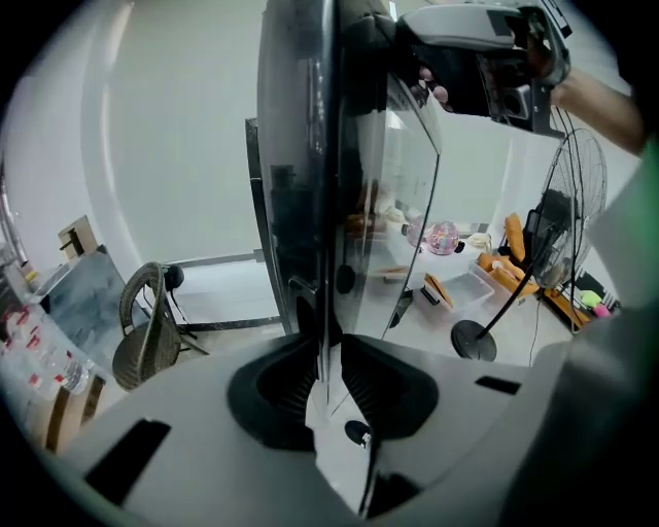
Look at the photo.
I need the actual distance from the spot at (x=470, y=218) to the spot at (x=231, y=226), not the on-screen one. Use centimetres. 205.4 cm
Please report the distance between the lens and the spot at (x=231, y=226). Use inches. 32.2 in
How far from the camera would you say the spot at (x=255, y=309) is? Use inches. 34.9 in
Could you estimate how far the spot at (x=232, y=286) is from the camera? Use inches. 31.8 in
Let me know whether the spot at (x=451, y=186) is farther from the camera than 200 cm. no
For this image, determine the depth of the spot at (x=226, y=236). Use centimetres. 83.7 cm
